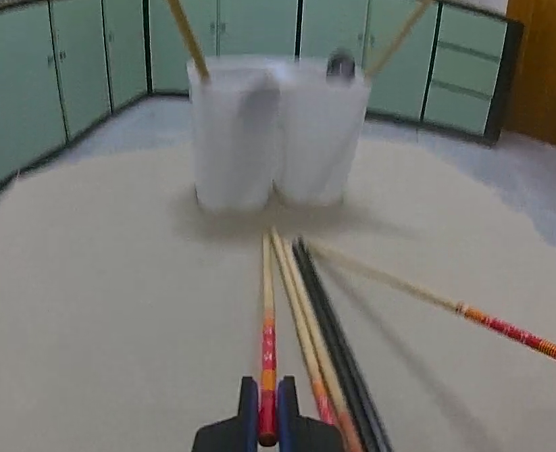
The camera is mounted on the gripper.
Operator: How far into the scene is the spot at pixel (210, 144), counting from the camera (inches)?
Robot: Approximately 12.9 inches.
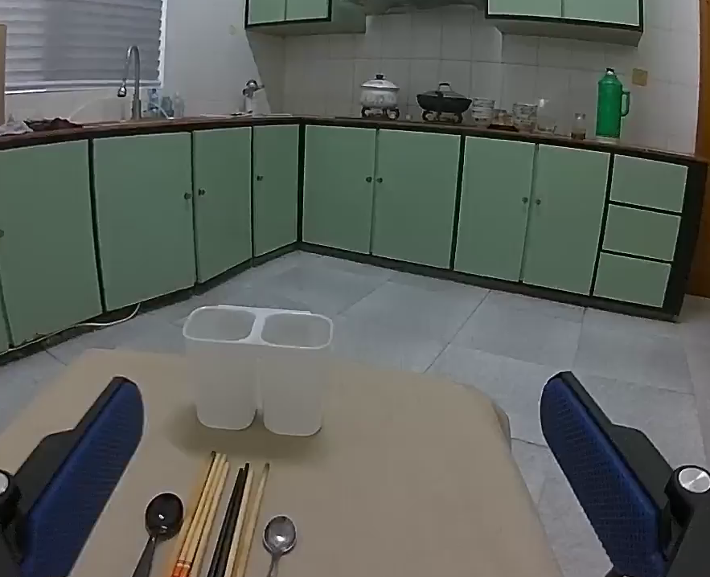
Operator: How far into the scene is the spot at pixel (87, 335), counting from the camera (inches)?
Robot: Approximately 67.4 inches.
